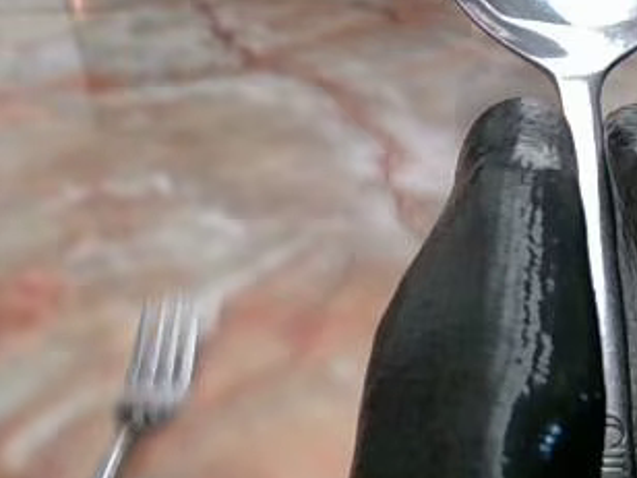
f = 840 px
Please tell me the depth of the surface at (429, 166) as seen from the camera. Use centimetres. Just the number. 42.3
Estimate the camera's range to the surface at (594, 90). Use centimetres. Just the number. 10.8
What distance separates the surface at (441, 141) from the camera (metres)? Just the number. 0.448
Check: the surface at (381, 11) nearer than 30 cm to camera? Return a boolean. False
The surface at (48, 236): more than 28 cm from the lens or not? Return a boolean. True
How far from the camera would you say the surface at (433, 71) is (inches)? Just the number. 21.8
